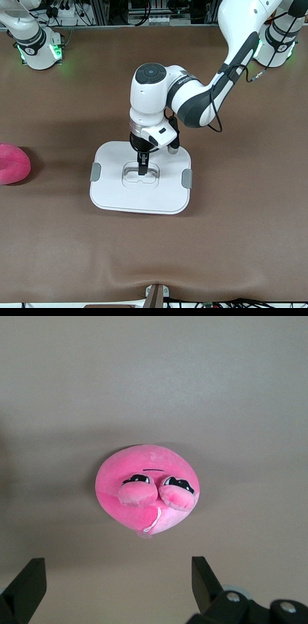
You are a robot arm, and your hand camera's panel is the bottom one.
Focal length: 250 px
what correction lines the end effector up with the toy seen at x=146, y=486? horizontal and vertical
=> I'd say 28 millimetres to the right and 19 millimetres up.
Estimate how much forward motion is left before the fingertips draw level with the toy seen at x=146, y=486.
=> Still 169 millimetres.
